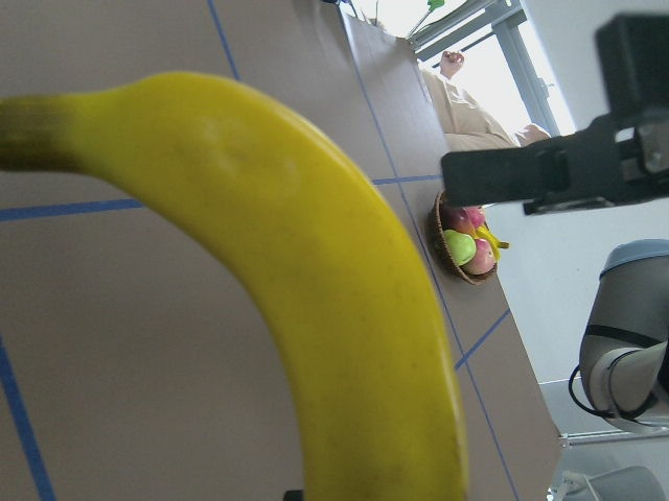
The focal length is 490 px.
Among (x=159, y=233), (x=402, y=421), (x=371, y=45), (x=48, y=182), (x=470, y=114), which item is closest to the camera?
(x=402, y=421)

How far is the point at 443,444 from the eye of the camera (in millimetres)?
115

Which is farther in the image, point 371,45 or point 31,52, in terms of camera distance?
point 371,45

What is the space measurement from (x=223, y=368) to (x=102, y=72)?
343 millimetres

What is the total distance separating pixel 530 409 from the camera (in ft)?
4.010

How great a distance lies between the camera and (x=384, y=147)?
40.03 inches

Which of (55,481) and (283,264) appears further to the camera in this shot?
(55,481)

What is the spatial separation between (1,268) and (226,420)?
10.00 inches

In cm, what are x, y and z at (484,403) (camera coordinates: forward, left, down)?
(102.1, -31.5, 31.8)

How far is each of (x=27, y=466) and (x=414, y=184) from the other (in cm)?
88.7

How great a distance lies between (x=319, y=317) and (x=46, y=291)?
375 millimetres

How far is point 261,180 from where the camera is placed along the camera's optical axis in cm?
11.6

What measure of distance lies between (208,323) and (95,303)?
4.88 inches

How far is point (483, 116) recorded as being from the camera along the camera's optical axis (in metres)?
1.790

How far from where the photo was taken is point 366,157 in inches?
36.97

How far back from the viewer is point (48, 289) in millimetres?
407

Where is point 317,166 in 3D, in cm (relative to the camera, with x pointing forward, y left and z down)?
(11.9, 0.4, -2.1)

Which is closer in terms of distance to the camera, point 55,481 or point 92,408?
point 55,481

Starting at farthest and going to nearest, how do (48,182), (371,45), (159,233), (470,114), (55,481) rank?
(470,114)
(371,45)
(159,233)
(48,182)
(55,481)

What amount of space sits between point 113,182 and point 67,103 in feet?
0.085

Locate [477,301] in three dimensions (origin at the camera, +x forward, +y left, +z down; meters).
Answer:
(1.165, -0.342, 0.117)

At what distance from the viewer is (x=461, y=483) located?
11.6cm

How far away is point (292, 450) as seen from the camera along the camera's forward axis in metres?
0.566
